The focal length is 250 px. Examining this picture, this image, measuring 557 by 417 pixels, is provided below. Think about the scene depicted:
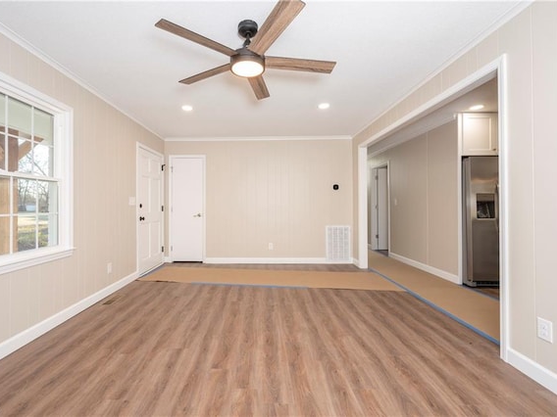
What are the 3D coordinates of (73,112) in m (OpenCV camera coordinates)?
(-2.18, -1.02, 2.56)

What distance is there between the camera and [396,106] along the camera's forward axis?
10.9 ft

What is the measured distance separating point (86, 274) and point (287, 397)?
8.53 ft

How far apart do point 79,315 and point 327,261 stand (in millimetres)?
3928

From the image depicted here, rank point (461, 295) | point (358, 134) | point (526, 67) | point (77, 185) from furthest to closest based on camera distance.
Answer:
point (358, 134), point (461, 295), point (77, 185), point (526, 67)

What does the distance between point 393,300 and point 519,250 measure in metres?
1.60

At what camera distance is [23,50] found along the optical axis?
6.57ft

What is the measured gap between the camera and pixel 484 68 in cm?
201

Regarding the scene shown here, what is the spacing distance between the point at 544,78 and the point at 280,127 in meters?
3.24

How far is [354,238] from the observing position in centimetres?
497

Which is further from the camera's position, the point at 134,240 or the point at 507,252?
the point at 134,240

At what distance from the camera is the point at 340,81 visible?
2771 mm

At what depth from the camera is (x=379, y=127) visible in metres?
3.83

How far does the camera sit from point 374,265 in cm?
484

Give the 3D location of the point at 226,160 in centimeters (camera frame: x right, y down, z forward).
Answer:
(-107, -98, 499)

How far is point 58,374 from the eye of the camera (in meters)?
1.66

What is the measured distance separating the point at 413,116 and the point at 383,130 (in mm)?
698

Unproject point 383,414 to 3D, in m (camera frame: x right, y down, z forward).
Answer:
(0.58, 1.14, 1.40)

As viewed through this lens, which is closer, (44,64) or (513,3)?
(513,3)

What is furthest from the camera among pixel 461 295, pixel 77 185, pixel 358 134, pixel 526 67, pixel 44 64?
pixel 358 134

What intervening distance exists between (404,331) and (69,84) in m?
4.13

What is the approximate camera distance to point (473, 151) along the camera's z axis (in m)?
3.75

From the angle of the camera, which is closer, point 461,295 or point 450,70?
point 450,70
